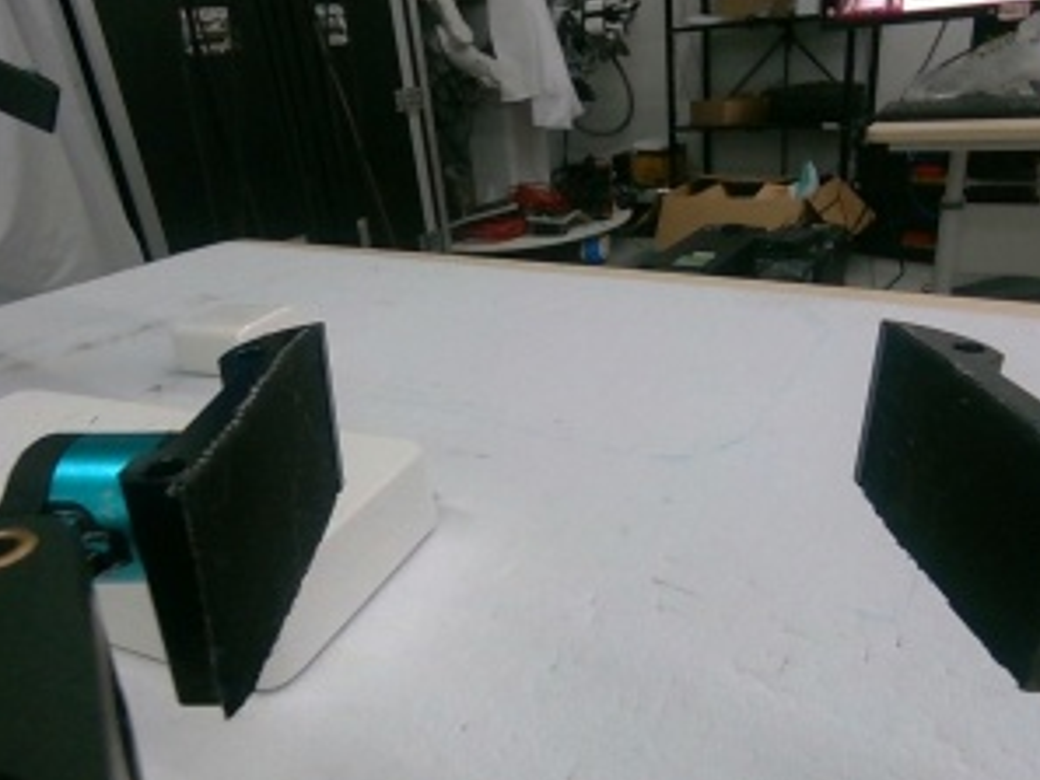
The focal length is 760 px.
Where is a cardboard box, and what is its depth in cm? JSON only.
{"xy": [716, 201], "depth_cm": 252.5}
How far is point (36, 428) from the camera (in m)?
0.295
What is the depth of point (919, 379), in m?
0.098
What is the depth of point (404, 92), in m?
2.547
